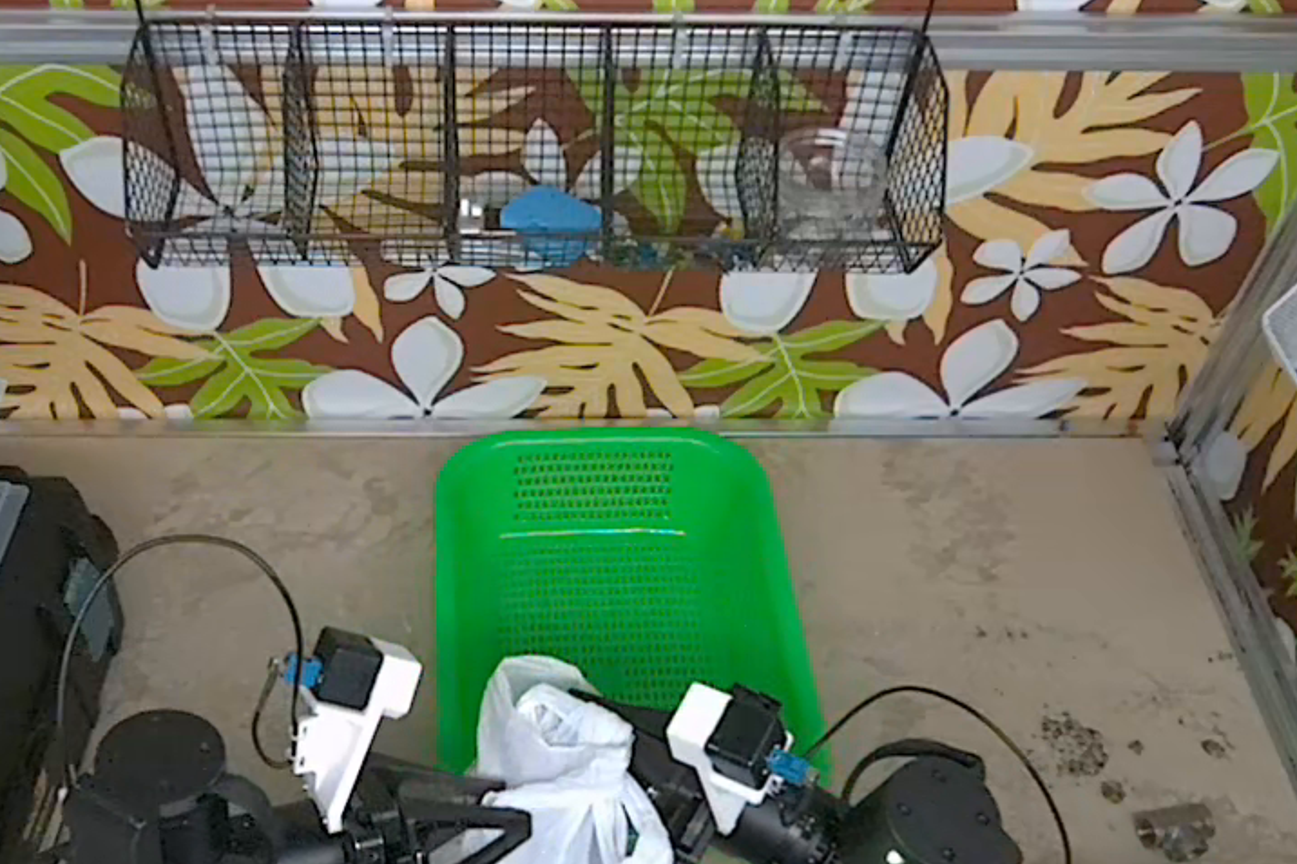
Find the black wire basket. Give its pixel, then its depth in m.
(408, 122), 0.998 m
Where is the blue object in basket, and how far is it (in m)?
(544, 220), 0.964 m
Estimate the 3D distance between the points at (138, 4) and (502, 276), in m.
0.367
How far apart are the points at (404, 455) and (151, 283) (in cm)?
26.7
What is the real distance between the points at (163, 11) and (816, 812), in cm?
70.4
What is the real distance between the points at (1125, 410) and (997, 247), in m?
0.262
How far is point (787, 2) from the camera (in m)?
0.949
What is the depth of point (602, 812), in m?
0.686
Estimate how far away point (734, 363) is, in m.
1.215
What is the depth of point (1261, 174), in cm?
106.4
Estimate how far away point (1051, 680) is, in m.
1.065
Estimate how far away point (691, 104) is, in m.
0.977
